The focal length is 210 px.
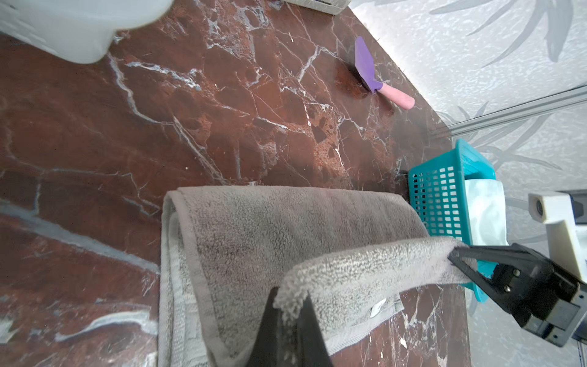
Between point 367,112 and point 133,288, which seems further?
point 367,112

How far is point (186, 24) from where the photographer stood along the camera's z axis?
19.6 cm

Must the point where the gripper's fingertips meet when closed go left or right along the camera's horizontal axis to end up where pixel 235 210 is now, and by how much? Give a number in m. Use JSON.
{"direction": "left", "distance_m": 0.038}

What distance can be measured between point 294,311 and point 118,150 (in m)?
0.165

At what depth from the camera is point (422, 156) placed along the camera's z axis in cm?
52.9

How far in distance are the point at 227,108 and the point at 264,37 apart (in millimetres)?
110

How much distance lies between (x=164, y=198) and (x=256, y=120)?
119 millimetres

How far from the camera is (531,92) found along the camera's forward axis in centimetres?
58.6

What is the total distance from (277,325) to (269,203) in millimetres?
95

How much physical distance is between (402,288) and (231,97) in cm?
24.2

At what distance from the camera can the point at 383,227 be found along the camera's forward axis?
25.1 centimetres

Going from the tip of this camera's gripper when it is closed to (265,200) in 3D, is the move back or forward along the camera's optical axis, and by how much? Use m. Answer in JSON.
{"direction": "forward", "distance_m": 0.066}

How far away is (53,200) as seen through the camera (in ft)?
0.428

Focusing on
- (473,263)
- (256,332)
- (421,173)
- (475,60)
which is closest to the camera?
(256,332)

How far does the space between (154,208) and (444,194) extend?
0.447 meters

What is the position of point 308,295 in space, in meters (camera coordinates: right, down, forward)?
(0.007, 0.045, 0.088)

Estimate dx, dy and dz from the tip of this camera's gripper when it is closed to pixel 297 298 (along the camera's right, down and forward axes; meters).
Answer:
(0.003, -0.008, -0.013)

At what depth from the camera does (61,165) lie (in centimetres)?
13.4

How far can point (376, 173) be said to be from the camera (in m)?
0.377

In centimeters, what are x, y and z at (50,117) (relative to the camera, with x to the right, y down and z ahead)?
(-15.7, -4.0, 13.4)

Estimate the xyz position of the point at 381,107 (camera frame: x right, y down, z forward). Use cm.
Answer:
(18.4, -14.4, 42.4)

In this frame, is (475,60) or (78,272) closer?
(78,272)

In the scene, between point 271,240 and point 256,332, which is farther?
point 271,240

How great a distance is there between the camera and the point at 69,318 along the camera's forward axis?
128 millimetres

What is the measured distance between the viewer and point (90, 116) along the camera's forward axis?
0.146m

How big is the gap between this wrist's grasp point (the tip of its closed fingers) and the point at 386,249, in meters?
0.091

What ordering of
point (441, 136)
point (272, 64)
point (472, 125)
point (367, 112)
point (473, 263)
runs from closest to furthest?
point (272, 64)
point (473, 263)
point (367, 112)
point (441, 136)
point (472, 125)
